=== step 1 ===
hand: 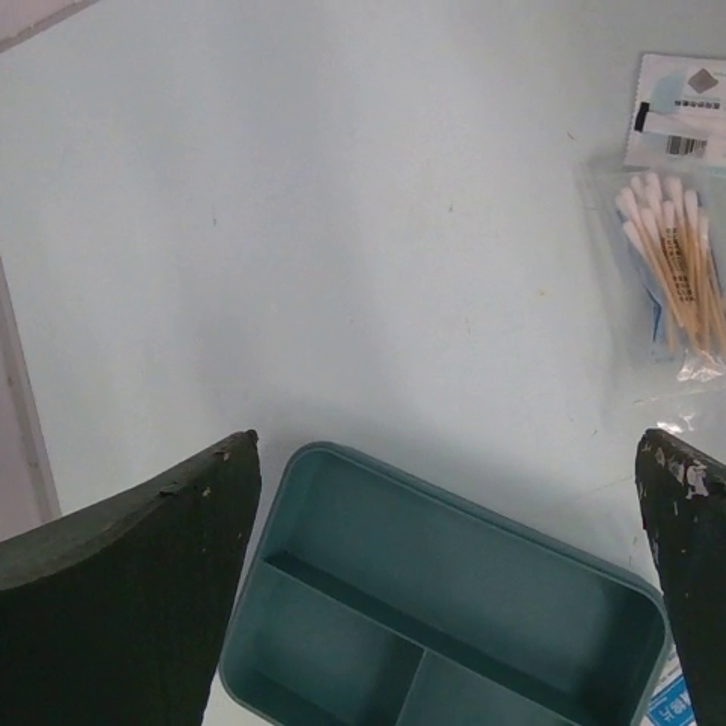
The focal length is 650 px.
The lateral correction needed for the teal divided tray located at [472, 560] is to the right.
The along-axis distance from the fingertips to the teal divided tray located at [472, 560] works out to 7 centimeters.
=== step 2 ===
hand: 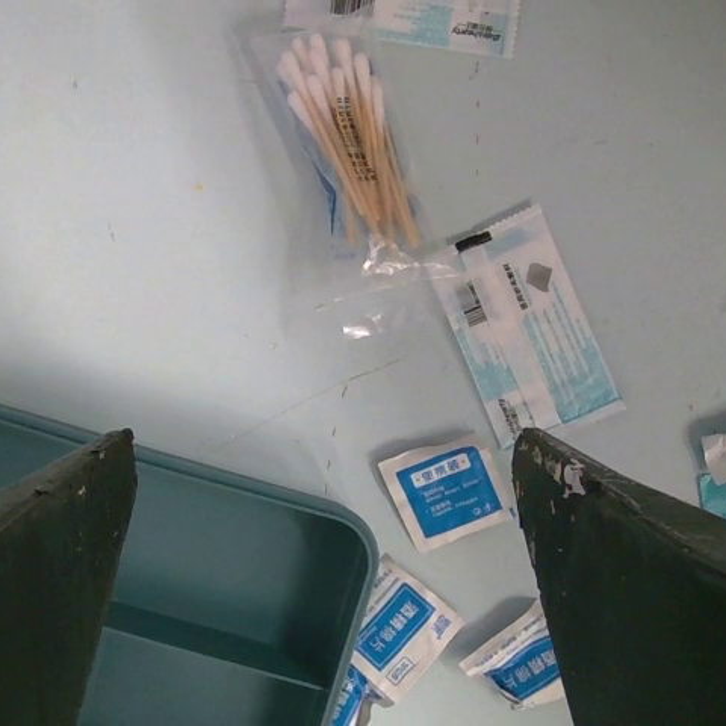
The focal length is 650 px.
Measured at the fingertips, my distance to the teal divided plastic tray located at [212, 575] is 18 centimeters.
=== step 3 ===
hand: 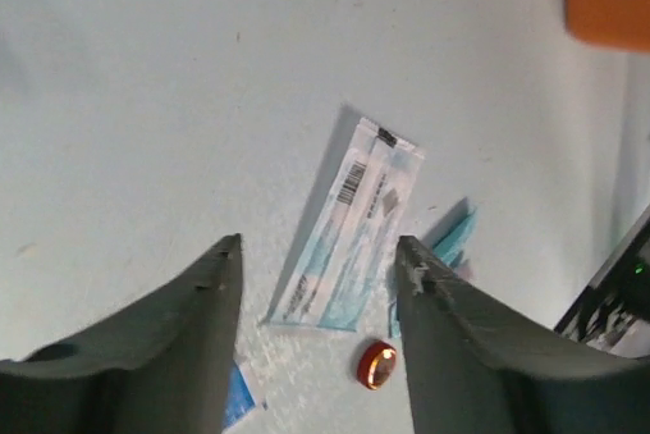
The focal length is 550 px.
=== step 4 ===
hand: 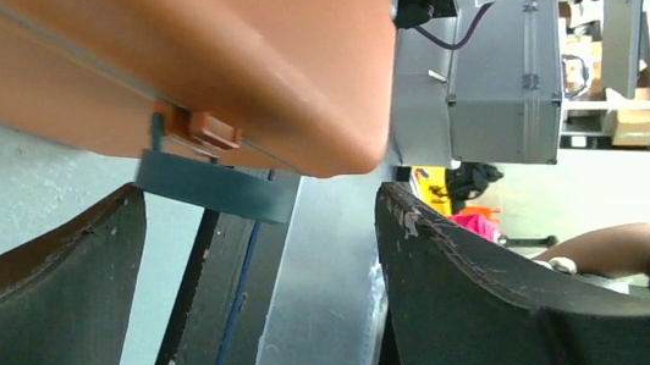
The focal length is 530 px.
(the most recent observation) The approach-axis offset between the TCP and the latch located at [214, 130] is 1 centimeter.
